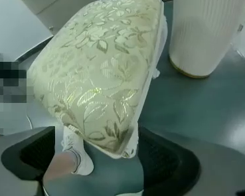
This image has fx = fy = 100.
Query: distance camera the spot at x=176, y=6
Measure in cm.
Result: approximately 28.8 cm
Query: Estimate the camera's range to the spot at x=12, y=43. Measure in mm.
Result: approximately 693 mm
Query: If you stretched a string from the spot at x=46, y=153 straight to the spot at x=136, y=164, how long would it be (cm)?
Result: approximately 48.6 cm
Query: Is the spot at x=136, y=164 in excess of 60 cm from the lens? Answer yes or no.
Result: no
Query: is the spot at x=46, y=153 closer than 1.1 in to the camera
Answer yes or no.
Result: no
